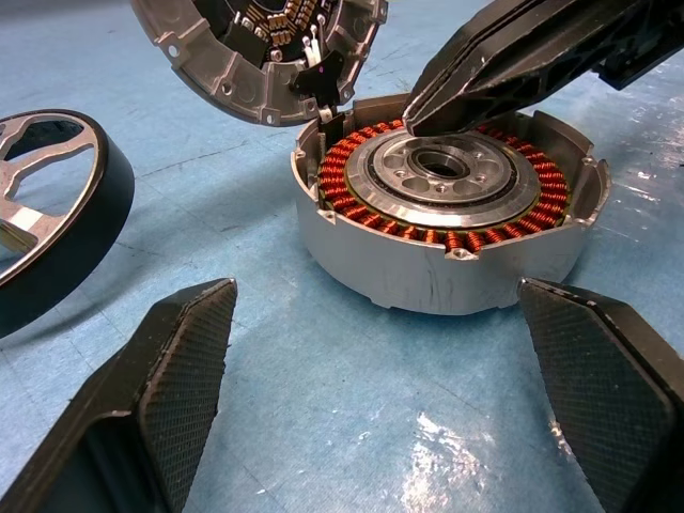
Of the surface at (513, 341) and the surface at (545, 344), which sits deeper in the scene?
the surface at (513, 341)
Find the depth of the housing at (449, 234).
11.2 cm
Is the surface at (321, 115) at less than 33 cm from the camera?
yes
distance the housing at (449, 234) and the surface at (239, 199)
9.1 cm
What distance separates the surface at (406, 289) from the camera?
11.0 cm
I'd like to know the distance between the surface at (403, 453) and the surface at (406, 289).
3.9 cm
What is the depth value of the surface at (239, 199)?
16.9 cm
